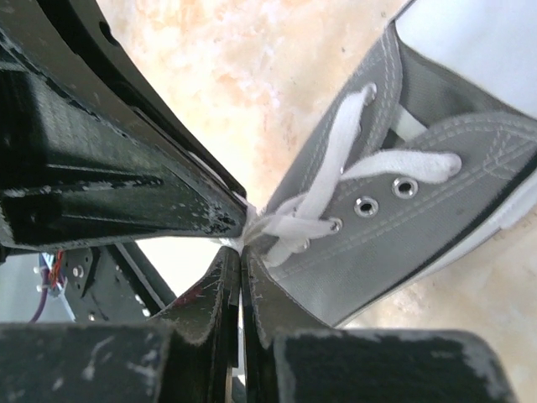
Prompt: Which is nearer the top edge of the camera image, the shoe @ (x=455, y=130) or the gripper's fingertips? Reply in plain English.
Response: The shoe @ (x=455, y=130) is closer to the top edge than the gripper's fingertips.

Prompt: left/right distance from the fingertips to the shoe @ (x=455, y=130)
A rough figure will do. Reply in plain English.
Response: For the shoe: 3 in to the right.

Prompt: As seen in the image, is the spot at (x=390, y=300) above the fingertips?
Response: No.

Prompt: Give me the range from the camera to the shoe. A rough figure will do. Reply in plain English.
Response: The depth is 5 in.

